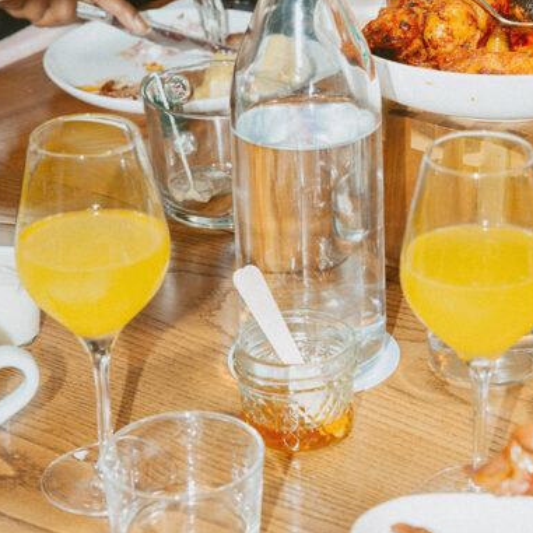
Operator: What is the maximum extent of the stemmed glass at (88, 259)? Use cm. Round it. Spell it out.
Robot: twenty-one centimetres
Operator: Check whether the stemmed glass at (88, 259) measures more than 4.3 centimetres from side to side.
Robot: yes
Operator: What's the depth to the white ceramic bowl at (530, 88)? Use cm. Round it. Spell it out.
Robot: one hundred thirty-two centimetres
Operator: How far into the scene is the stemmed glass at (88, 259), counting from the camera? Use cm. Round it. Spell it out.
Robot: one hundred twelve centimetres
